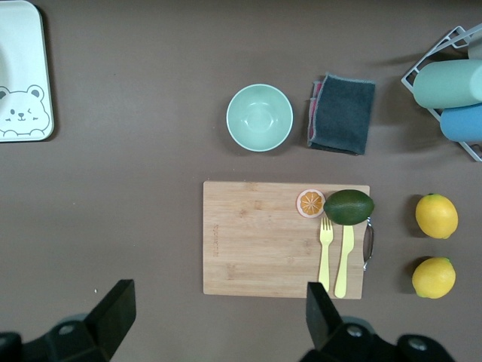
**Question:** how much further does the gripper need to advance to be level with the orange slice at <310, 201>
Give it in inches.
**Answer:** Roughly 16.1 in ahead of the tips.

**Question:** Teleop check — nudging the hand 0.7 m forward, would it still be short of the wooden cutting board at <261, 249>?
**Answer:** Nope.

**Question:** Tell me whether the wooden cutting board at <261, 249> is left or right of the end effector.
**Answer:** Right, as far as I can tell.

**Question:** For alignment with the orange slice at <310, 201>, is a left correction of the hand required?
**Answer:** Nope.

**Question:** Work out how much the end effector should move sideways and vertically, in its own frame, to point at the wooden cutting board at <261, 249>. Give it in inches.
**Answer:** It's 2.1 in right and 5.0 in down in the gripper's frame.

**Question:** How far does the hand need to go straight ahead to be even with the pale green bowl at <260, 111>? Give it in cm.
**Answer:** Estimated 41.9 cm.

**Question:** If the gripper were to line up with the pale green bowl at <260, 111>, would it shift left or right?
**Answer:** From what I can see, right.

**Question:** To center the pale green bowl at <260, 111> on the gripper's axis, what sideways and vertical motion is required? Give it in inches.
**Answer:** Aligning the claw with the pale green bowl at <260, 111> in the gripper frame takes 1.9 in right and 5.9 in up.

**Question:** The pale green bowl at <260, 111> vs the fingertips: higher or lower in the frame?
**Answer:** In the frame, the pale green bowl at <260, 111> appears higher than the fingertips.

